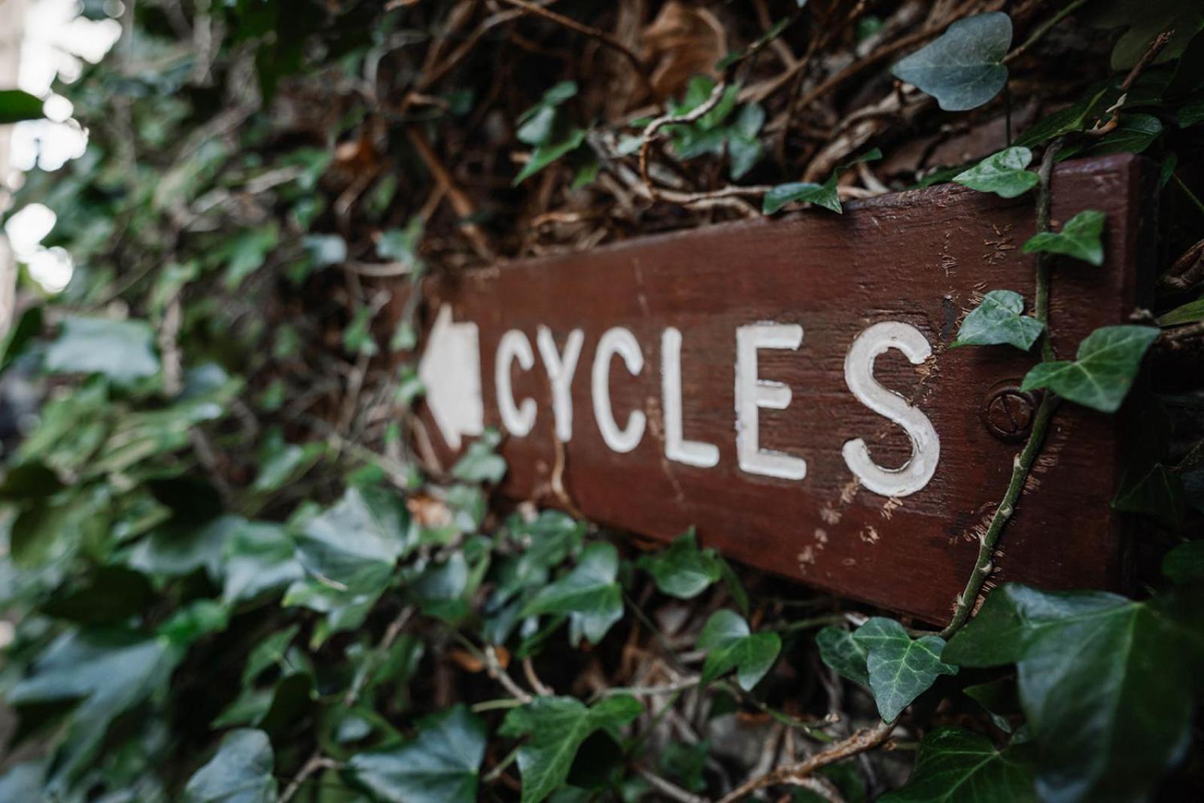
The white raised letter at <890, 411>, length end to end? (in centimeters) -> 6.2 cm or so.
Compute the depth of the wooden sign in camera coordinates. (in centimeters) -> I'd estimate 28.6 cm.
